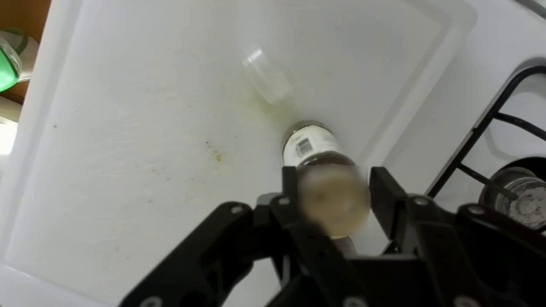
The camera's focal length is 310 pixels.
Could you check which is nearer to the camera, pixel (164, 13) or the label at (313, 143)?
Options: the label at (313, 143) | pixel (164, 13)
the label at (313, 143)

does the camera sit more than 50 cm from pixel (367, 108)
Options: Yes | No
No

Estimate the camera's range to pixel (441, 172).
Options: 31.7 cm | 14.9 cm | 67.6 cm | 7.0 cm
31.7 cm

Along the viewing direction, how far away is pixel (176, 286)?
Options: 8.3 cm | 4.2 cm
8.3 cm

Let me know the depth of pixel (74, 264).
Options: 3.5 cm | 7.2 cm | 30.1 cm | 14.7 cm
30.1 cm

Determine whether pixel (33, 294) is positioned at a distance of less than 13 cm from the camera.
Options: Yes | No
No

